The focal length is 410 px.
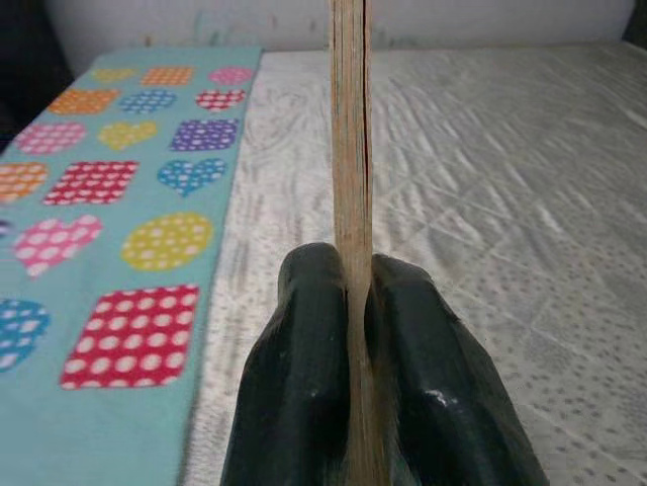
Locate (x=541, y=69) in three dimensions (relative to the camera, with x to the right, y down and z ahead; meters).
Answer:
(0.600, -0.486, 1.156)

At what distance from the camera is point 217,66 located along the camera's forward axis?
44.99 inches

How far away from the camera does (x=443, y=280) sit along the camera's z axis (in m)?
0.536

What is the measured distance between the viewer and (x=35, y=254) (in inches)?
23.34

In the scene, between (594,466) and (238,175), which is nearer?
(594,466)

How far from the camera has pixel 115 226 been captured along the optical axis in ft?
2.087

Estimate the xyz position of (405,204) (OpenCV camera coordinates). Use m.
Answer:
(0.127, -0.064, 0.665)

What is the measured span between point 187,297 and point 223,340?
0.085 meters

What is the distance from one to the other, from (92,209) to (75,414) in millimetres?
366

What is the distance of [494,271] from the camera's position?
21.58 inches

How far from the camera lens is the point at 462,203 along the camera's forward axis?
0.668 m

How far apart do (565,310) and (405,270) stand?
50.1cm

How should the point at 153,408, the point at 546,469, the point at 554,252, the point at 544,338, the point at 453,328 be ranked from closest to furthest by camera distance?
the point at 453,328 < the point at 546,469 < the point at 153,408 < the point at 544,338 < the point at 554,252

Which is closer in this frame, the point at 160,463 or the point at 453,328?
the point at 453,328

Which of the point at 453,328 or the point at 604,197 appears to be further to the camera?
the point at 604,197

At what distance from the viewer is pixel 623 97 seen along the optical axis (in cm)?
100.7

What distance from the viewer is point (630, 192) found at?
27.45 inches

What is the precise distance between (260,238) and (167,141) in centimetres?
37.3

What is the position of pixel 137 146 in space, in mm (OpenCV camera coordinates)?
(-368, -192, 819)

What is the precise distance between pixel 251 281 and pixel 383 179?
0.310 m

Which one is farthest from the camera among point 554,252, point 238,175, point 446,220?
point 238,175

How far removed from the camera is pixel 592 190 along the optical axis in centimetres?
70.1

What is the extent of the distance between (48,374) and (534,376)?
20.17 inches
